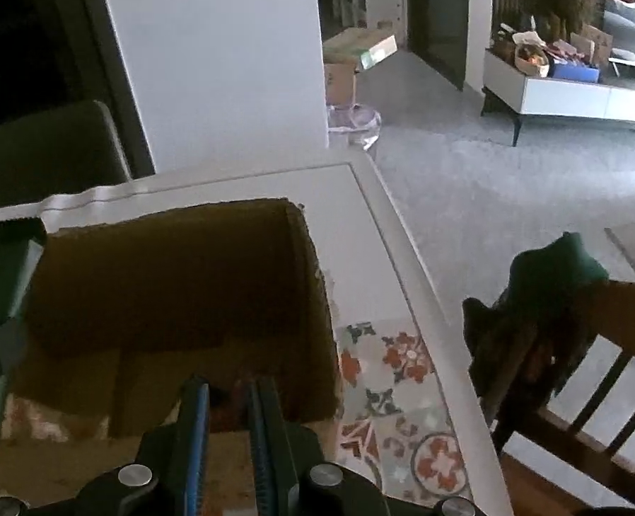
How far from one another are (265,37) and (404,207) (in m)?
0.851

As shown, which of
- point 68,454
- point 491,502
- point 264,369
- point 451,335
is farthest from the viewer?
point 451,335

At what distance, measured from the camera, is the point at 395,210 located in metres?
0.501

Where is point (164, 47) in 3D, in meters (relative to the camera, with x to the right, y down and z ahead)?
(-0.420, -0.623, 1.114)

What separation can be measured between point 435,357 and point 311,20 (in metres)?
1.126

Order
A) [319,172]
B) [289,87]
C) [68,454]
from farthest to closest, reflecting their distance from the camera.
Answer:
[289,87]
[319,172]
[68,454]

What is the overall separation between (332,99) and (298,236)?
1647 mm

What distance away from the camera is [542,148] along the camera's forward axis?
2.064m

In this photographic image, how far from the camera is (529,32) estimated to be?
178.6 cm

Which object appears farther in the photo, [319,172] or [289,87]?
[289,87]

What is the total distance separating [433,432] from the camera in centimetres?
31.0

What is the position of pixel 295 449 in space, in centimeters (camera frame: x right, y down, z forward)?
(-0.4, 4.2, 9.0)

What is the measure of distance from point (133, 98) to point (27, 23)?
1.685ft

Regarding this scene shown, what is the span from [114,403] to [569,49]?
2436mm

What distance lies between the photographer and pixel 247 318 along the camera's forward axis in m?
0.329

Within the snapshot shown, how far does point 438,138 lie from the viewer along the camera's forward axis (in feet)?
6.900

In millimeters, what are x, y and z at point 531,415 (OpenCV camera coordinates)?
(243, 164, 417)

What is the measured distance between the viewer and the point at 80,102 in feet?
1.779

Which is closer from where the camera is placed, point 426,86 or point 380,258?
point 380,258

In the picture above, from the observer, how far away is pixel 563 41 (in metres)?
1.839

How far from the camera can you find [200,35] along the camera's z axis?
3.665 ft

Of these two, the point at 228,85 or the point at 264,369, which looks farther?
the point at 228,85

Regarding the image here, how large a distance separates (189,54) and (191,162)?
15.01 inches
